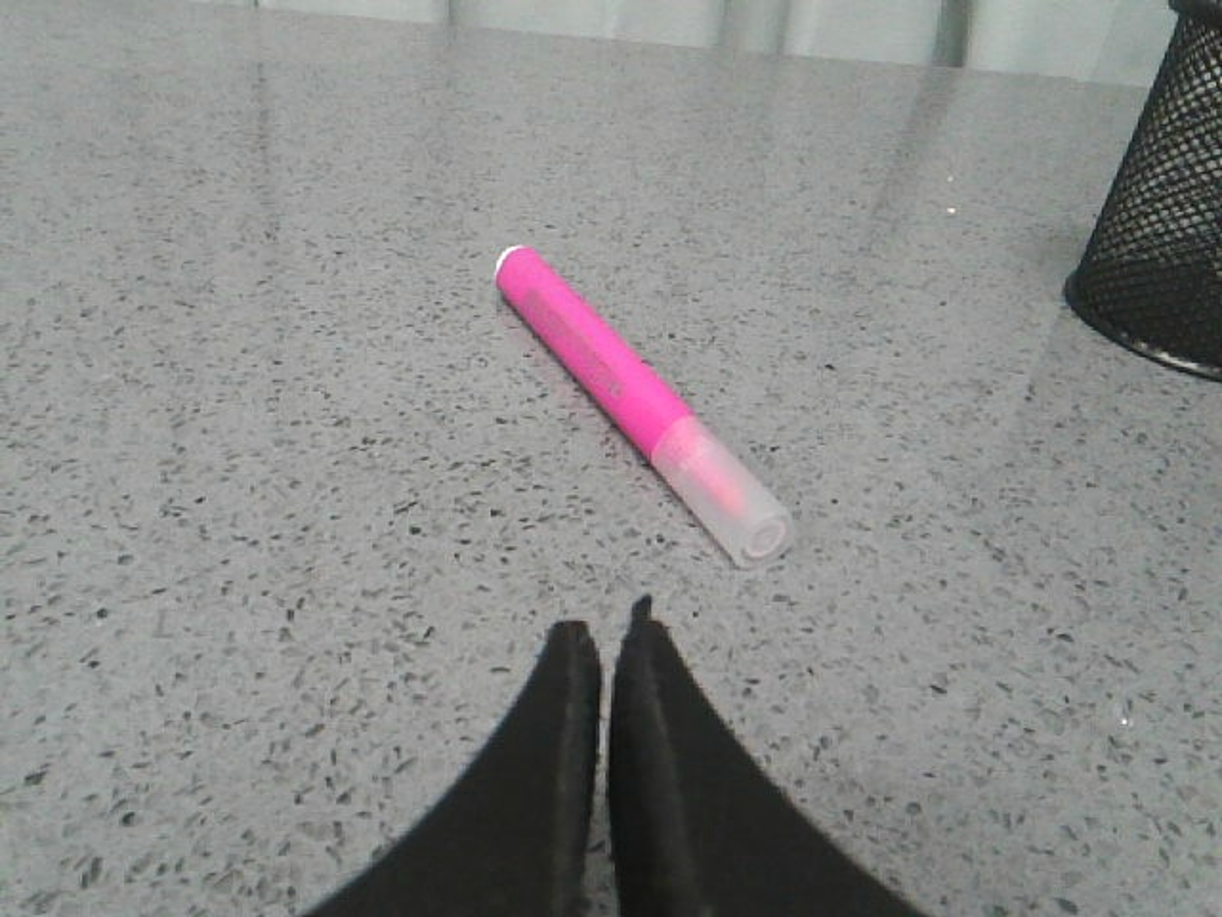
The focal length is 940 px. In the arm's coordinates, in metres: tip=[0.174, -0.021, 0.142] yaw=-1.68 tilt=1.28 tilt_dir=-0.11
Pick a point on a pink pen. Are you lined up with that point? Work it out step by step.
Pink pen: pixel (634, 400)
Spot straight below the gripper: (595, 864)
Offset right in the picture ~ 0.007 m
Offset up in the picture ~ 0.111 m
Picture right, in the arm's axes = (cos(yaw), sin(yaw)) = (cos(-1.68), sin(-1.68)) = (-0.109, -0.994)
Picture up, in the arm's axes = (-sin(yaw), cos(yaw)) = (0.994, -0.109)
Move = offset right * picture right + offset up * picture up = 0.007 * (-0.109, -0.994) + 0.111 * (0.994, -0.109) = (0.110, -0.019) m
Target = tip + move = (0.174, -0.021) + (0.110, -0.019) = (0.284, -0.040) m
Length of the move = sqrt(0.110**2 + (-0.019)**2) = 0.112 m
Lined up (within 0.02 m)? 0.112 >= 0.02, so no
